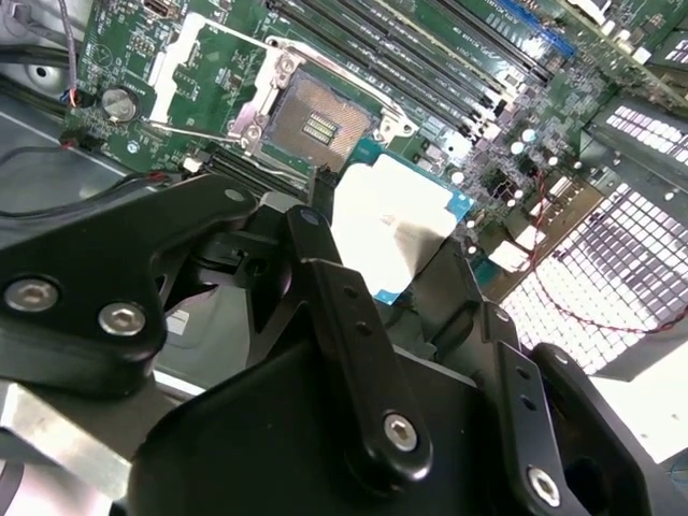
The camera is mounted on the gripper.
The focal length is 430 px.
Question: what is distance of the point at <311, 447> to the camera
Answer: Approximately 6.3 cm.

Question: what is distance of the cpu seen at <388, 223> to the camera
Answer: Approximately 14.5 cm.

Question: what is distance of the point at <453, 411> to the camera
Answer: Approximately 8.4 cm.

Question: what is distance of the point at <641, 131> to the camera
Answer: Approximately 22.3 cm.

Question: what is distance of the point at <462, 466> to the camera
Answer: Approximately 7.3 cm.

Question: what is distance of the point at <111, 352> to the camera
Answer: Approximately 6.1 cm.

